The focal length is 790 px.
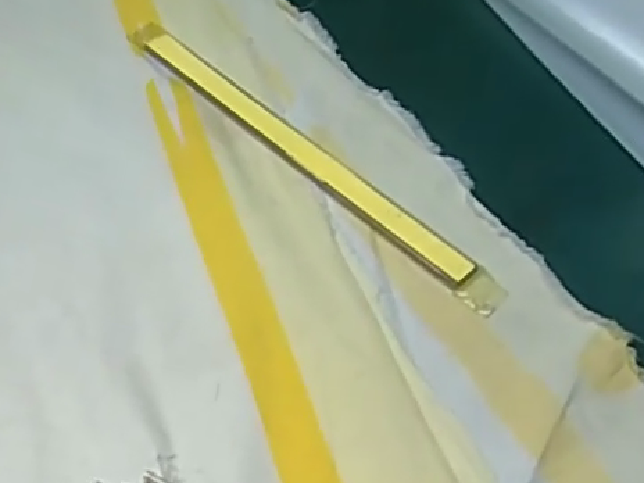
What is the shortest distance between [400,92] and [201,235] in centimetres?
10.7

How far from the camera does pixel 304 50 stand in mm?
352

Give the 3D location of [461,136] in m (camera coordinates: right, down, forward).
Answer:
(0.056, -0.042, 0.320)

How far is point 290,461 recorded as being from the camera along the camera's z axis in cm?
24.5

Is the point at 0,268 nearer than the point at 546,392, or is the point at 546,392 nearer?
the point at 546,392

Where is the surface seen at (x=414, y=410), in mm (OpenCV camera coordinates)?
(30, 54, 254)

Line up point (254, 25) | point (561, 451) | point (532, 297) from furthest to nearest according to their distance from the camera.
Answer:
point (254, 25) > point (532, 297) > point (561, 451)

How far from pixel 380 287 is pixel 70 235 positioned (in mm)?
122

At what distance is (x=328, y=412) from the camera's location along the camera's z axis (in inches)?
10.01

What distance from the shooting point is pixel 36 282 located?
29.0cm

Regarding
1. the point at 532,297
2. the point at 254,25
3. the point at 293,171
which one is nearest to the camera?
the point at 532,297

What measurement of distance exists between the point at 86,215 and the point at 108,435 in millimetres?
93

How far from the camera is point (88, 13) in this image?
1.216 ft

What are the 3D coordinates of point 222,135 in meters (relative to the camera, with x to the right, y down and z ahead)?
(-0.041, -0.044, 0.322)

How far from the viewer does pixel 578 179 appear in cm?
31.1

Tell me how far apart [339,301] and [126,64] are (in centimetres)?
15.3

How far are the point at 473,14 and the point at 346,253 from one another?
142 millimetres

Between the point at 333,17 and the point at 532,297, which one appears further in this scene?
the point at 333,17

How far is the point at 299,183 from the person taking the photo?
0.309 m

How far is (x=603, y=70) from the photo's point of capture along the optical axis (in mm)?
334

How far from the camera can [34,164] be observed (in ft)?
1.047

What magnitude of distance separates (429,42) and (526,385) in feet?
0.545
